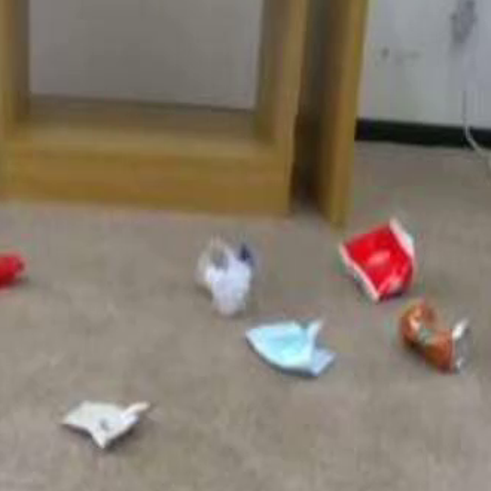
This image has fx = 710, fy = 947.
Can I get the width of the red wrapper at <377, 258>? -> Approximately 10.9 centimeters.
